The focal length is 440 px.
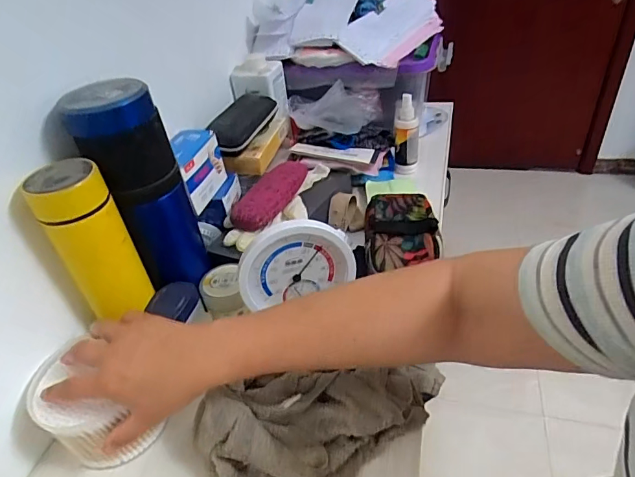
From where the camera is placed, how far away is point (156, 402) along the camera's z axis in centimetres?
34.9

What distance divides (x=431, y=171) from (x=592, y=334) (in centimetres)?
54.8

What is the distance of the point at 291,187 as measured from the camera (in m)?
0.617

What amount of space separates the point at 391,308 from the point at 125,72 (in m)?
1.154

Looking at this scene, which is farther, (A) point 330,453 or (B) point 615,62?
(B) point 615,62

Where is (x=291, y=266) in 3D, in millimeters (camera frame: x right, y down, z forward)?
(-28, 30, 483)

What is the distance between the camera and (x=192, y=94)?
125.2 centimetres

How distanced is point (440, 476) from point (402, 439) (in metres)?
0.863

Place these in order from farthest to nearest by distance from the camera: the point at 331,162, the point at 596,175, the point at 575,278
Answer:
1. the point at 596,175
2. the point at 331,162
3. the point at 575,278

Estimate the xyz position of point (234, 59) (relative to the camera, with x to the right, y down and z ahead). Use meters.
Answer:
(-0.205, -0.444, 1.084)

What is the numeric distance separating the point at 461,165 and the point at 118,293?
228.6cm

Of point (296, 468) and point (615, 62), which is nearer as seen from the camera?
point (296, 468)

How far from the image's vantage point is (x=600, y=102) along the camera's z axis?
2015 millimetres

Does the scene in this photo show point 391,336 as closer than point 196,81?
Yes

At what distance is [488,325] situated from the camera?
13.13 inches

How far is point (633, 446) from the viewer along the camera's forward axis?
236 mm

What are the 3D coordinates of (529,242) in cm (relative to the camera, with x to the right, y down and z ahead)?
(127.8, 2.5, 263.5)

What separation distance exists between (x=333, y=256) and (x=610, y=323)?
0.919 ft

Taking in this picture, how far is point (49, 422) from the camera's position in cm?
37.3

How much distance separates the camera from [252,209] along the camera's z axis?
1.864 ft

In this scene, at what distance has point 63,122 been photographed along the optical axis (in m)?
0.384

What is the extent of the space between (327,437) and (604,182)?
252.6 centimetres

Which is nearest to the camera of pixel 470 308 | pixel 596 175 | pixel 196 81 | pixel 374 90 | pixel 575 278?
pixel 575 278
